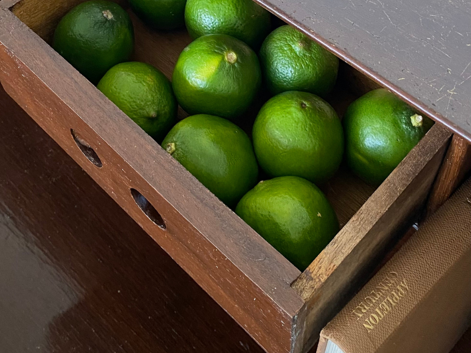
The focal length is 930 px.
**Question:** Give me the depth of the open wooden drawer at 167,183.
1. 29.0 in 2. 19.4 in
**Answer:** 2.

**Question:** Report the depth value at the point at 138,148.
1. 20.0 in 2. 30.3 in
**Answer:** 1.

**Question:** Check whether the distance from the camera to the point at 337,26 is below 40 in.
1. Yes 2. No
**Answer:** 1.

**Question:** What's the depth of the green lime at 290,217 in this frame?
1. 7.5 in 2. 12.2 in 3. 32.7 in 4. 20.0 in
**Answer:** 4.

